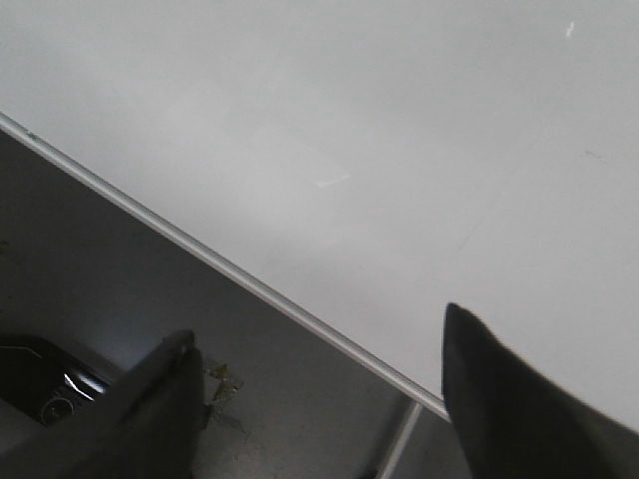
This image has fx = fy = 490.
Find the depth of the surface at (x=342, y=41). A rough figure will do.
The camera is 30 centimeters from the surface at (x=342, y=41).

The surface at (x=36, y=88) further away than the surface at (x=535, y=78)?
yes

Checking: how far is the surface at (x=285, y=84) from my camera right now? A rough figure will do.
Somewhere near 33 centimeters.

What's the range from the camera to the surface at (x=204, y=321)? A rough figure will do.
Somewhere near 109 centimeters.

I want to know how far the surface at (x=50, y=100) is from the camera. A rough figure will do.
Looks like 41 centimeters.

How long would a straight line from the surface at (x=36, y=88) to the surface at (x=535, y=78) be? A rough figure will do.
About 38 centimeters apart.

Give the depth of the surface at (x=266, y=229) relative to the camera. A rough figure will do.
40 centimeters or so.

